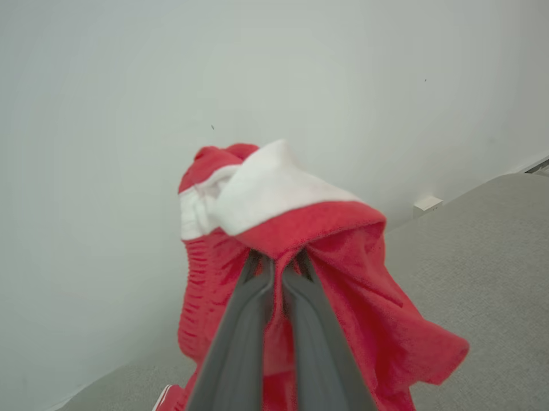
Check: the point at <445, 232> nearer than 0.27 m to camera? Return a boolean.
false
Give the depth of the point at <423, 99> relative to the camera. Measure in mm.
about 708 mm
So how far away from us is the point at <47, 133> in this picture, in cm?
about 46 cm
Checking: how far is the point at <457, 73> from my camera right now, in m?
about 0.71 m
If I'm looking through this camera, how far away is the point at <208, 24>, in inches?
about 19 in
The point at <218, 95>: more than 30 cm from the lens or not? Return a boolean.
true
